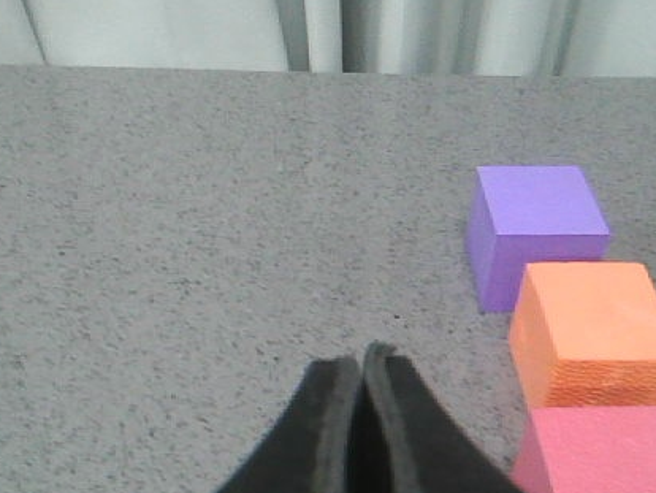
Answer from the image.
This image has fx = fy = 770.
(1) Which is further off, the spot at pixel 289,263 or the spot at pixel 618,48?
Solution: The spot at pixel 618,48.
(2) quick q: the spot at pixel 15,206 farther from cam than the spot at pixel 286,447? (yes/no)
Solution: Yes.
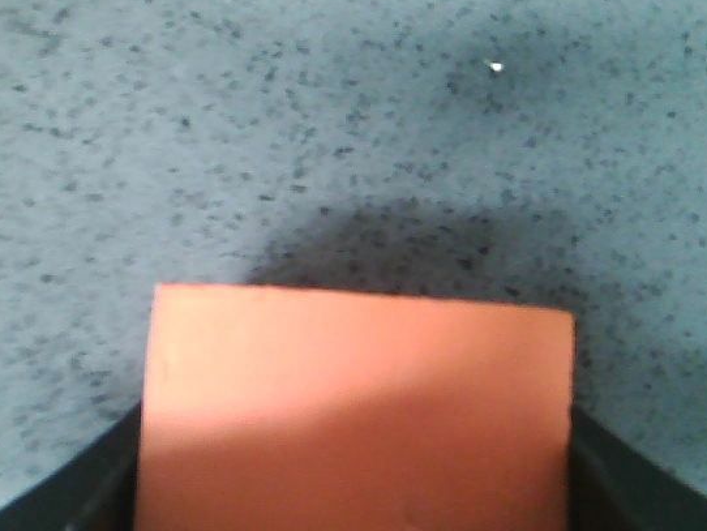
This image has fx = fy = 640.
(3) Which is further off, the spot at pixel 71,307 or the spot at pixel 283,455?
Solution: The spot at pixel 71,307.
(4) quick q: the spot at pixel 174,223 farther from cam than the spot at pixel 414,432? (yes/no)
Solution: Yes.
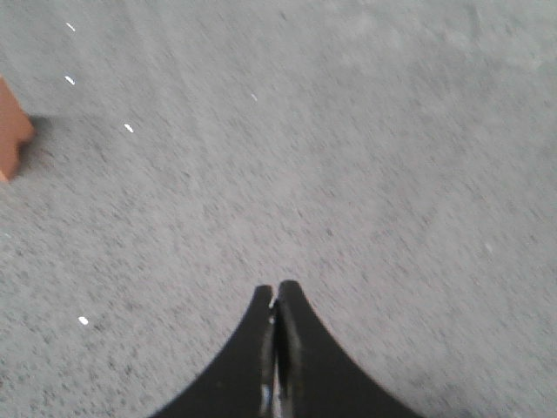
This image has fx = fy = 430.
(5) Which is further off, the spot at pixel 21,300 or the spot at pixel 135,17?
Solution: The spot at pixel 135,17.
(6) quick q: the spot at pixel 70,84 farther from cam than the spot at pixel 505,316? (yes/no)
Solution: Yes.
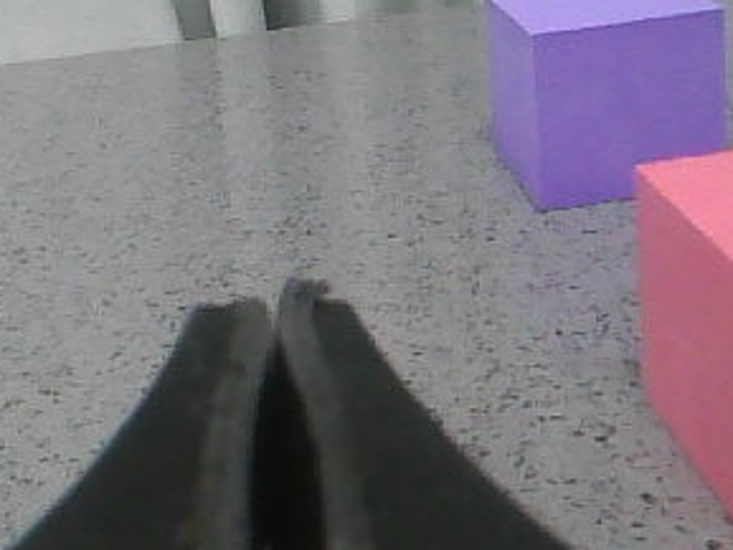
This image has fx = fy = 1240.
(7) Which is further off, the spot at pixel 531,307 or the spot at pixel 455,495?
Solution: The spot at pixel 531,307.
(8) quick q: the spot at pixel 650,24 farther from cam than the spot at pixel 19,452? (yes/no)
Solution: Yes.
